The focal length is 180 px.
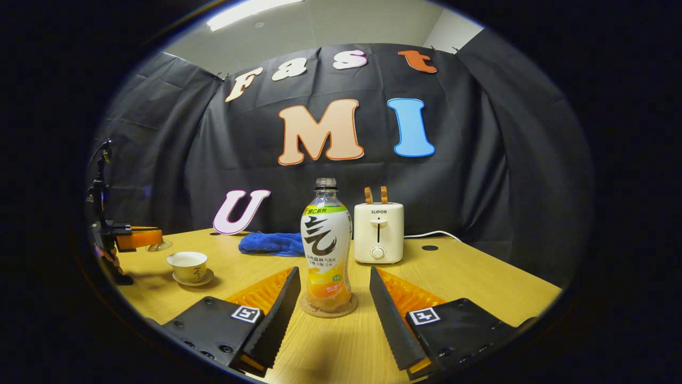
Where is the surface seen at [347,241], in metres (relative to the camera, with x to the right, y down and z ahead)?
(0.006, 0.059, 0.191)

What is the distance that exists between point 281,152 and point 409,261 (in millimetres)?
720

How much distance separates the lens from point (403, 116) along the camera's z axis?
22.41 inches

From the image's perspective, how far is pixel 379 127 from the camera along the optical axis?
1.990 feet

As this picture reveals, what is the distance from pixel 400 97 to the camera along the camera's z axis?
56.8cm

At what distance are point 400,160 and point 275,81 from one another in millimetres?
928

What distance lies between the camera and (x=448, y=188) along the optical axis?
0.52 m

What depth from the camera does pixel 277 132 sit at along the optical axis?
743 mm

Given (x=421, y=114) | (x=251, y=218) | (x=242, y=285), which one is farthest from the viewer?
(x=251, y=218)

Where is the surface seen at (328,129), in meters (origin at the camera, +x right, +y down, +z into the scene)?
(-0.058, -0.317, 0.667)

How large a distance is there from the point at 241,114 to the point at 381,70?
0.89m

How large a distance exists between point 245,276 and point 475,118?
36.69 inches

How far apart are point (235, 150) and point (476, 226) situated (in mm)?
1278

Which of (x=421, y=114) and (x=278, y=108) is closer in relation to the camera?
(x=421, y=114)

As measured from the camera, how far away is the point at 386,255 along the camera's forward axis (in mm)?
362

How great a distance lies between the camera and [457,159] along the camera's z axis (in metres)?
0.50

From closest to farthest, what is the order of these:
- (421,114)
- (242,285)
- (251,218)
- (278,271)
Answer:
(242,285) < (278,271) < (421,114) < (251,218)

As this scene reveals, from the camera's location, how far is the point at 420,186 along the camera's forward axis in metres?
0.56

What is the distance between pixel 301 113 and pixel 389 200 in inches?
23.51

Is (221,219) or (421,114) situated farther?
(221,219)

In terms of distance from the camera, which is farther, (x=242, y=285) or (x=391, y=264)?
(x=391, y=264)

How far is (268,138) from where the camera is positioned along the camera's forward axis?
760 millimetres

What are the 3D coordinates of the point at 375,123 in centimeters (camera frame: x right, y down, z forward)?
(13.3, -32.6, 60.9)
